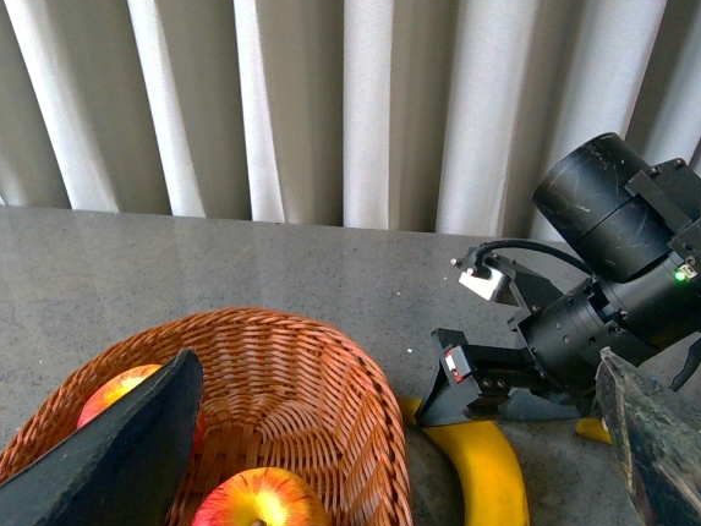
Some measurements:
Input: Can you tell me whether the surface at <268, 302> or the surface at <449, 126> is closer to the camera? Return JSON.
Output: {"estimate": "surface at <268, 302>"}
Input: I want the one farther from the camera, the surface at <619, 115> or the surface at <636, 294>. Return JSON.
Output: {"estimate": "surface at <619, 115>"}
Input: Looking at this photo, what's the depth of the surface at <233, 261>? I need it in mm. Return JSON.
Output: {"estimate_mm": 600}
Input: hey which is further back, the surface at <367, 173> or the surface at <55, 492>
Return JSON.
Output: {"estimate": "surface at <367, 173>"}
